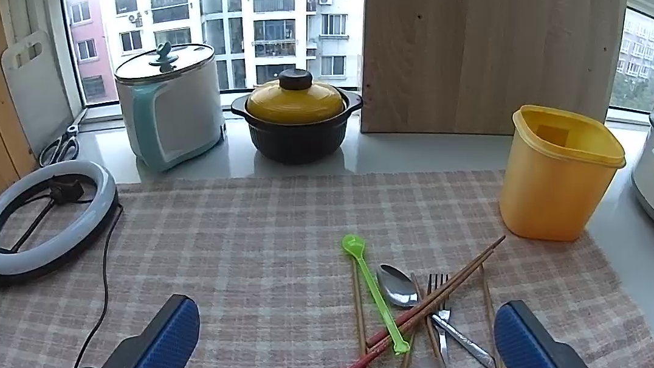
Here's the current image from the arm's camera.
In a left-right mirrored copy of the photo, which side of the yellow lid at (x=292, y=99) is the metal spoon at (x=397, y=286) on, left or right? left
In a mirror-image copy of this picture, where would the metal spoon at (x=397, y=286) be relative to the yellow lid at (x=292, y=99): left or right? left
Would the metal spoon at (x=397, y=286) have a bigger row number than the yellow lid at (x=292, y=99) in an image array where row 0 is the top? yes
